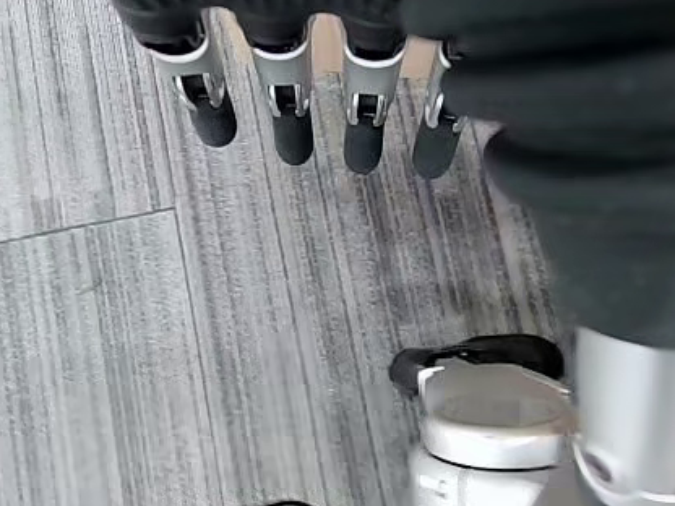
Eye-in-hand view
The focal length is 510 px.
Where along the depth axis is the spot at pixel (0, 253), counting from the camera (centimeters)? 61 centimeters
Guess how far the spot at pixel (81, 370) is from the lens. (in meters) 0.59 meters
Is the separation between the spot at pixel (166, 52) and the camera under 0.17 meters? yes
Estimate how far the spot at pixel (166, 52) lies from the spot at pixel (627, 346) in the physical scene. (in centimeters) 12 centimeters
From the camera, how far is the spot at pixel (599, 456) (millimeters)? 75 millimeters
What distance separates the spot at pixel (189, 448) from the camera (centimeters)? 57 centimeters
